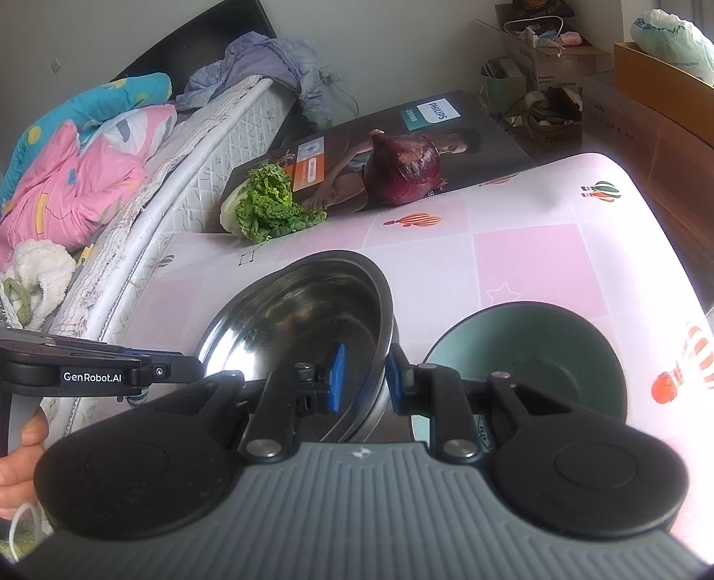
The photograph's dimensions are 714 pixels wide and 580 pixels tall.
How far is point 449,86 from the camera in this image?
4.710ft

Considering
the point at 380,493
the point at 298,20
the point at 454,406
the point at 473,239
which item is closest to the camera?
the point at 380,493

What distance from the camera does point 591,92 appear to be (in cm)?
60.7

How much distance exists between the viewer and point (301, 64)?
3.751ft

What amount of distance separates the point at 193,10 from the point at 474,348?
1.890 metres

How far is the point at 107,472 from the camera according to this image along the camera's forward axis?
0.125 feet

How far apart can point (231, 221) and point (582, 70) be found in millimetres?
1351

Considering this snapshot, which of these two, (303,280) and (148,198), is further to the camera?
(148,198)

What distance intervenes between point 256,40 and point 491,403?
1622mm

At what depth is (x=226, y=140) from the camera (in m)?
0.878

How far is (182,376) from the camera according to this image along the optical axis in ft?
0.642

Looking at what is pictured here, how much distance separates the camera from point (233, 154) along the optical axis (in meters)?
0.909

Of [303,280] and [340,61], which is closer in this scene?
[303,280]

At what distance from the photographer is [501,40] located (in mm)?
1196

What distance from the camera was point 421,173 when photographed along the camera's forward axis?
37.3cm

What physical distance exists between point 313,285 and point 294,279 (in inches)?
0.61

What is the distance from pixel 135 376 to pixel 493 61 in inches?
64.24

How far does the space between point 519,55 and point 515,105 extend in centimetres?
25.5

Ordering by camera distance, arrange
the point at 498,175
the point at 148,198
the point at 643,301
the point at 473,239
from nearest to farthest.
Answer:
1. the point at 643,301
2. the point at 473,239
3. the point at 498,175
4. the point at 148,198

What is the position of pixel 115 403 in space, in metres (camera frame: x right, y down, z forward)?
(-0.299, 0.159, 0.303)

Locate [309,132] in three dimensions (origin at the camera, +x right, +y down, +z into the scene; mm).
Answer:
(-254, -686, 1534)

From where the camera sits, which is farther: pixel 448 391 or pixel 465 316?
pixel 465 316

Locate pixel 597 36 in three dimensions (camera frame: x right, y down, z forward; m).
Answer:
(0.881, -0.880, 0.768)
